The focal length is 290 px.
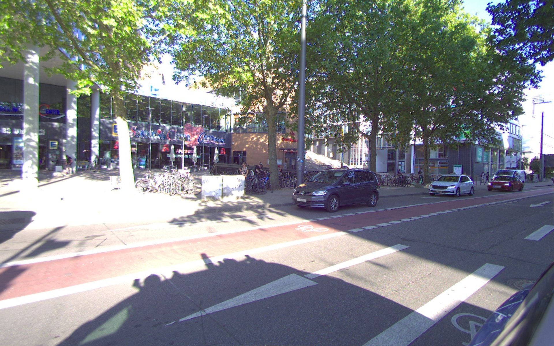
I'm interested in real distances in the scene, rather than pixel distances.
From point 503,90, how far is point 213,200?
1167 inches

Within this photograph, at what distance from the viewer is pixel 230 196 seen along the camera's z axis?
1263 centimetres

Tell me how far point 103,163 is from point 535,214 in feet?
130

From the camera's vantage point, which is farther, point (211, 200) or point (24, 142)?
point (24, 142)

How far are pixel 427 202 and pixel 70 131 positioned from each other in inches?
1180

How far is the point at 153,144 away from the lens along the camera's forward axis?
39.3 m

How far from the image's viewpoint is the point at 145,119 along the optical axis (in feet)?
131

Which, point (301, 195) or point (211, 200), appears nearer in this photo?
point (301, 195)

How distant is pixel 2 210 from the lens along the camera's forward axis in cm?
830

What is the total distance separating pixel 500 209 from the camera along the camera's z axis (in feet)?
38.1

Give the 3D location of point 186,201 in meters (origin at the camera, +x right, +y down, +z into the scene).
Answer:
(-3.43, 1.20, 11.26)

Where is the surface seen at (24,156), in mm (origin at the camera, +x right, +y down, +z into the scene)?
(-17118, -892, 19705)

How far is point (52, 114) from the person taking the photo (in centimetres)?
3249

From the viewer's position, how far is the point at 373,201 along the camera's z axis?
490 inches

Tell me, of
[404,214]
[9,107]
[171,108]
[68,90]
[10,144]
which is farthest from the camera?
[171,108]

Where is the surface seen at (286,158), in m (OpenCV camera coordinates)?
(2.41, -1.95, 50.62)

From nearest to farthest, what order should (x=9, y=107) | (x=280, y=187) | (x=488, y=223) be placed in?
(x=488, y=223)
(x=280, y=187)
(x=9, y=107)

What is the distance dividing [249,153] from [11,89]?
3063cm

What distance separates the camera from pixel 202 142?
4356 cm

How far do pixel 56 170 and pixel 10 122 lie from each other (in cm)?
779

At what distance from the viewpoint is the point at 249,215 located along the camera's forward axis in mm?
9243

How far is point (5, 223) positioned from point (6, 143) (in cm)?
2811

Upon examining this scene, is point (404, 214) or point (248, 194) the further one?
point (248, 194)
